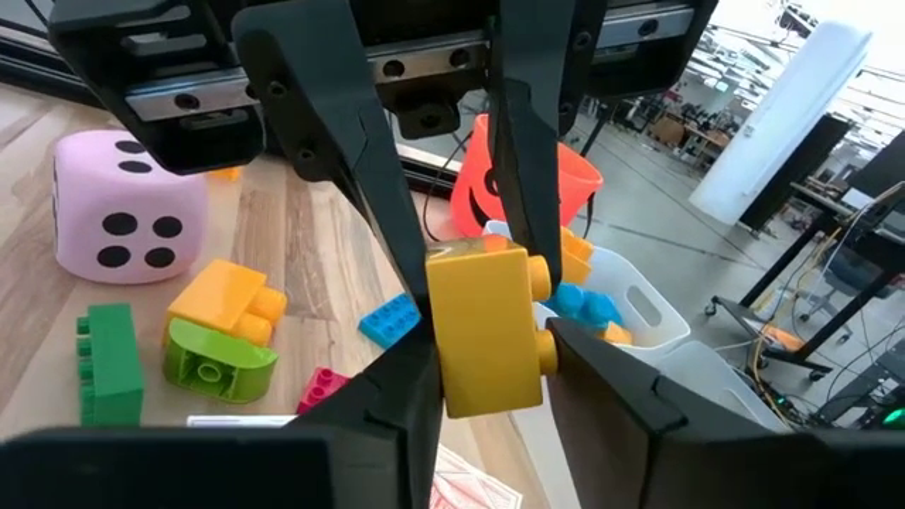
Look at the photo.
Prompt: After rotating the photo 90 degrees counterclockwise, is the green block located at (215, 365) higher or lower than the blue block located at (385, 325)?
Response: lower

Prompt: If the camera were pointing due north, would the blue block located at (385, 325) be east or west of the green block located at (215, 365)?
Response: east

